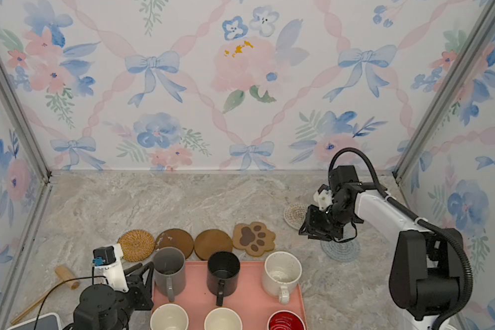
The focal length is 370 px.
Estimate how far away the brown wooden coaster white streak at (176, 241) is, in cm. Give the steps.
Real size ≈ 11.3 cm
Opposite edges: (158, 234), (195, 248)
Size in pixels = √((195 − 158)² + (248 − 234)²) = 40 px
Distance from the camera = focal length × real size ÷ size in pixels = 370 × 11.3 ÷ 40 = 104.5 cm
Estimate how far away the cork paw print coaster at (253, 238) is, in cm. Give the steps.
Real size ≈ 12.0 cm
Opposite edges: (232, 238), (274, 238)
Size in pixels = 274 − 232 = 42 px
Distance from the camera = focal length × real size ÷ size in pixels = 370 × 12.0 ÷ 42 = 105.7 cm
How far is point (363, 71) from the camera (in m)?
0.994
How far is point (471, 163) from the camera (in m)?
0.936
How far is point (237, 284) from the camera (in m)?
0.967
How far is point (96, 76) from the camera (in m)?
1.003
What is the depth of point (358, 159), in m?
1.231
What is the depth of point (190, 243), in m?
1.048
